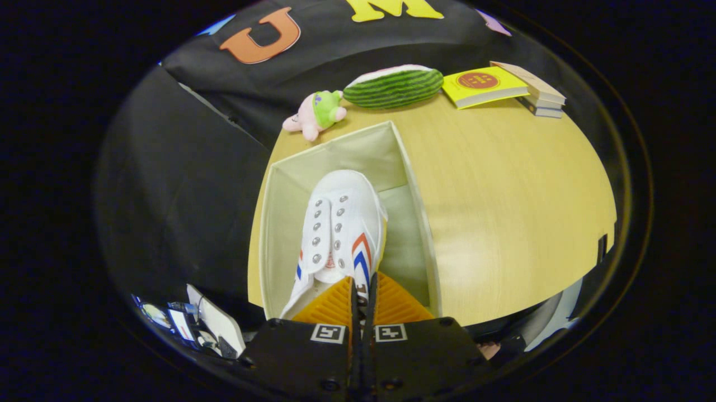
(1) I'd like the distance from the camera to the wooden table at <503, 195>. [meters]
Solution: Estimated at 0.263m.
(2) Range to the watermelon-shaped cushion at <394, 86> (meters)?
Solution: It's about 0.361m away.
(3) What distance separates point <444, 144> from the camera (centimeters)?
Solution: 35.7cm or so.
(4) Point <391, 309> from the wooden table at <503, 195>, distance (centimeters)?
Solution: roughly 31.7cm
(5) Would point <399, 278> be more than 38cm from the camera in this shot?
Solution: No
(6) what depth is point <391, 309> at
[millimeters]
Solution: It's roughly 89mm from the lens.
